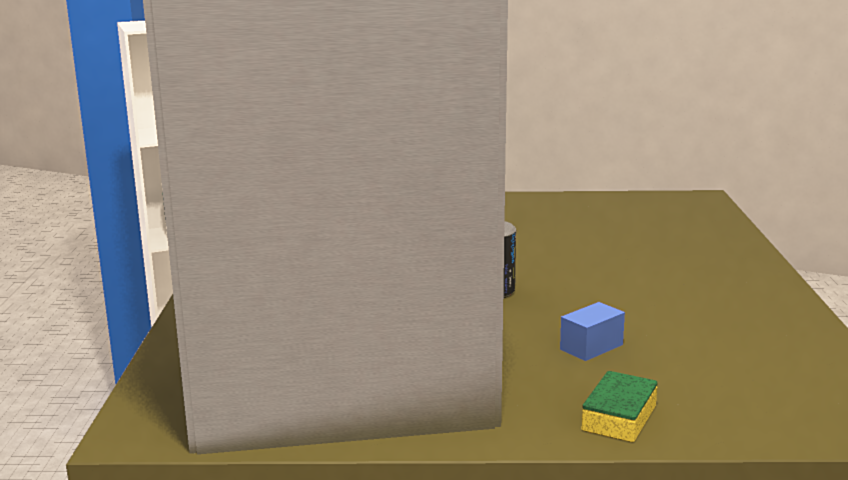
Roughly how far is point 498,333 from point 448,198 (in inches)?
7.11

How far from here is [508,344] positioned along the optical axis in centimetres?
145.3

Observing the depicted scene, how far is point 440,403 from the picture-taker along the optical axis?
1.212 meters

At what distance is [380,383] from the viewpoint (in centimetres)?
119.1

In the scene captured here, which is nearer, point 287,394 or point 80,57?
point 287,394

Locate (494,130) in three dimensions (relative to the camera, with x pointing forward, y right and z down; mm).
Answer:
(1108, 77, -119)

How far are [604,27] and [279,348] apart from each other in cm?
336.4

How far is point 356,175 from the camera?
1102 mm

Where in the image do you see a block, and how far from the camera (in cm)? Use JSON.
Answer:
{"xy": [592, 331], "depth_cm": 139.4}

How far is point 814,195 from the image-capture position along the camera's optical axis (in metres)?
4.104

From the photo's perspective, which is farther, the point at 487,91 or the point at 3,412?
the point at 3,412

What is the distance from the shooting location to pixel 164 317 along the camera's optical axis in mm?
1556

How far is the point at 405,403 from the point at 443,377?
0.180 ft

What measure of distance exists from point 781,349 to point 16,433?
241.1 centimetres

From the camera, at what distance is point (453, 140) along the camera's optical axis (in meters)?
1.105

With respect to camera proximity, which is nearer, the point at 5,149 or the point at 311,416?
the point at 311,416

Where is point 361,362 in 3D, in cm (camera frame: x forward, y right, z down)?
(117.8, -7.2, 14.2)

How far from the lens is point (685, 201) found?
6.784 feet
